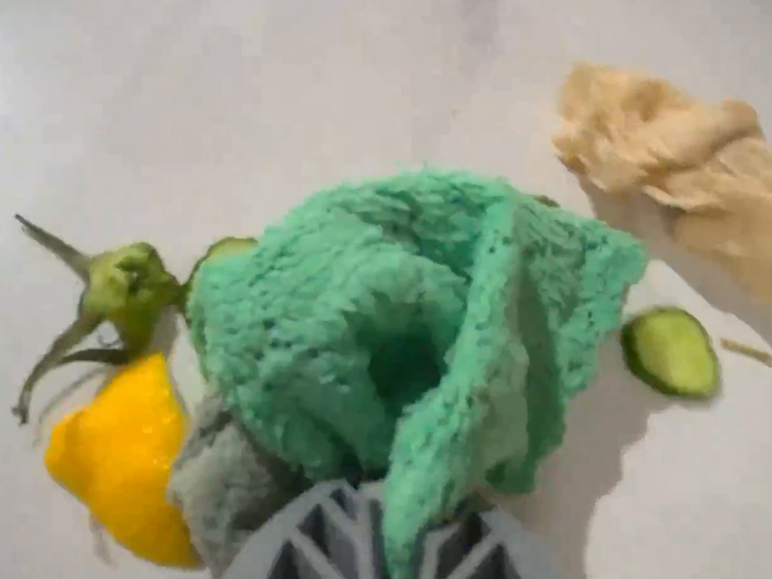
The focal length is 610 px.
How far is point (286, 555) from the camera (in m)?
0.084
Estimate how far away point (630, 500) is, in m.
0.138
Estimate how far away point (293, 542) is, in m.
0.085
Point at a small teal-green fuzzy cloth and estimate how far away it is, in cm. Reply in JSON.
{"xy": [414, 326], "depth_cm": 10.3}
